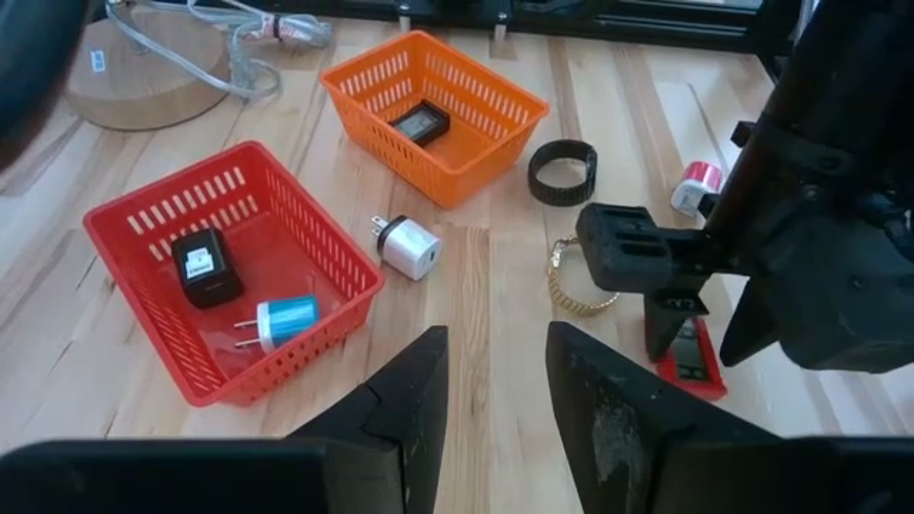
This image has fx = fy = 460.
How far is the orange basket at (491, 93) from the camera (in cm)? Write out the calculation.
Real size ≈ 15.8 cm
Edge pixels: (347, 60), (510, 165)
Apparent size = √((510 − 347)² + (165 − 60)²) = 194 px
Depth = focal length × real size / apparent size = 460 × 15.8 / 194 = 37.5 cm
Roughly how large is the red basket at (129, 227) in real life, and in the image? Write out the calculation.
Real size ≈ 11.4 cm
Edge pixels: (140, 325), (328, 214)
Apparent size = √((328 − 140)² + (325 − 214)²) = 218 px
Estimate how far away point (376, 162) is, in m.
0.39
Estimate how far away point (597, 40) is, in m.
0.53
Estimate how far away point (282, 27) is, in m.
0.46
